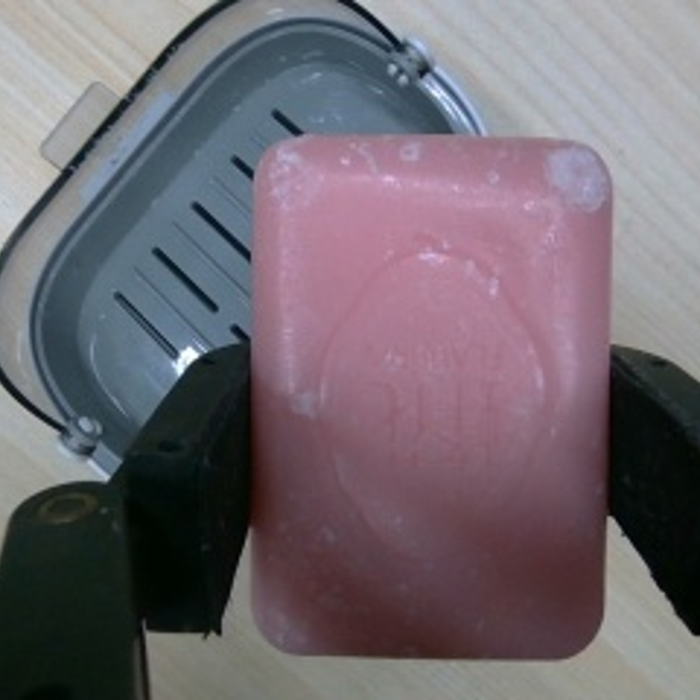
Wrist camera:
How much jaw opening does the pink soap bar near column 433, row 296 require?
49 millimetres
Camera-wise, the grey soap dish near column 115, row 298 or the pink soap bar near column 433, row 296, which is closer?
The pink soap bar
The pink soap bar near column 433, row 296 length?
72 millimetres
